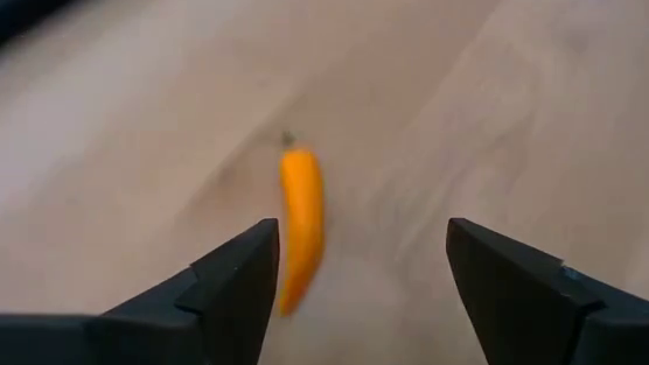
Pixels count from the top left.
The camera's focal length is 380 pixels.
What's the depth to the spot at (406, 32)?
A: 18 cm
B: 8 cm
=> A
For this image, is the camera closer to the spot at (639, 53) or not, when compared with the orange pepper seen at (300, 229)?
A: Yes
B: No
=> B
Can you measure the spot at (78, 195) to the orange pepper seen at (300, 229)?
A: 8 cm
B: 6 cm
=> A
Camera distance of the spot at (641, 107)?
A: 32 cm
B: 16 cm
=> B
